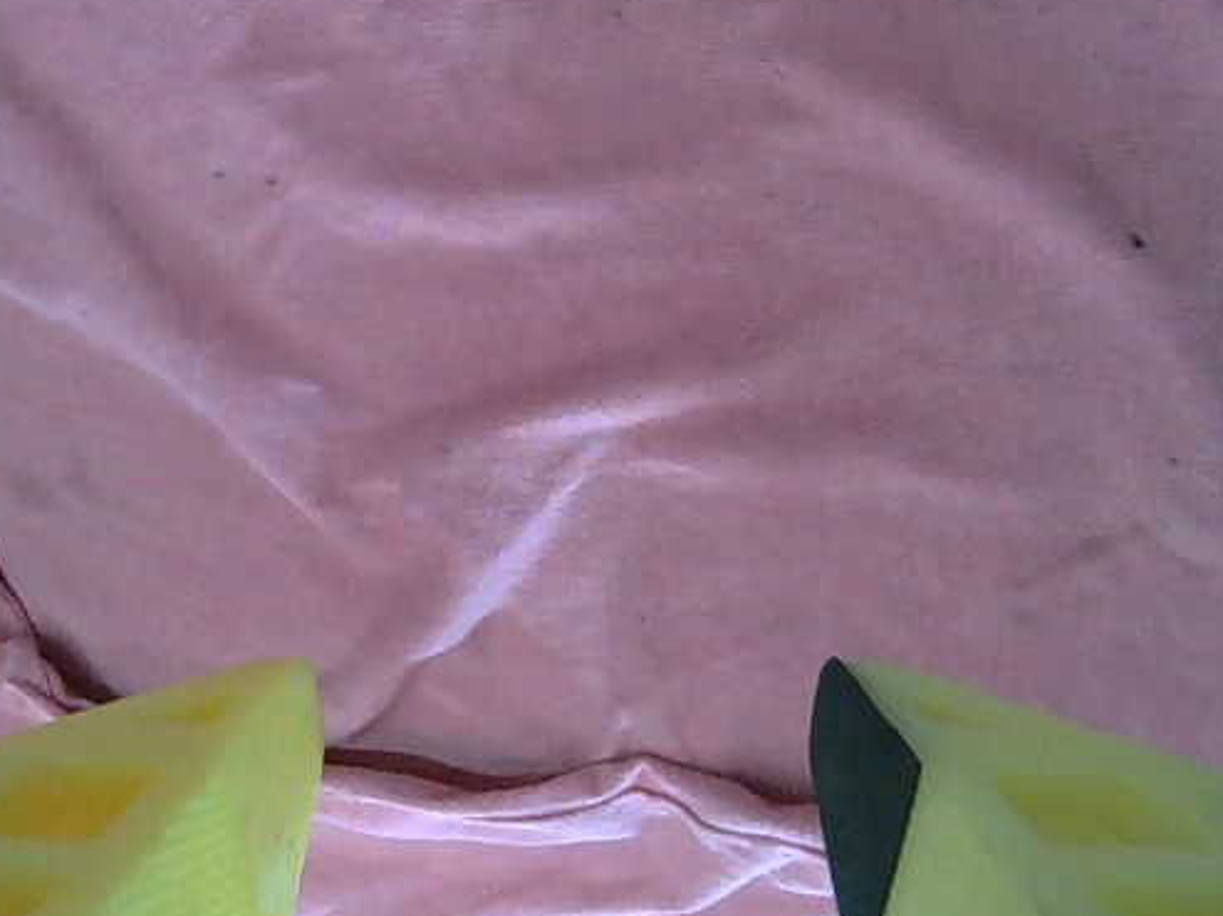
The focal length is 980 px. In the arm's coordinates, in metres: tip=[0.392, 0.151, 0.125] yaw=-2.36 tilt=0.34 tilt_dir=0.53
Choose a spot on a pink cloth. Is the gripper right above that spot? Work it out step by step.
Pink cloth: at (565, 253)
Where the gripper would land: (750, 337)
Gap right in the image ≈ -0.037 m
Gap up in the image ≈ 0.013 m
Image right, in the arm's axes = (cos(yaw), sin(yaw)) = (cos(-2.36), sin(-2.36)) = (-0.710, -0.704)
Image up, in the arm's axes = (-sin(yaw), cos(yaw)) = (0.704, -0.710)
Move = gap right × image right + gap up × image up = -0.037 × (-0.710, -0.704) + 0.013 × (0.704, -0.710) = (0.035, 0.017) m
Target = tip + move = (0.392, 0.151) + (0.035, 0.017) = (0.427, 0.168) m
Length of the move = √(0.035² + 0.017²) = 0.039 m
Lined up (within 0.02 m)? 0.039 ≥ 0.02, so no
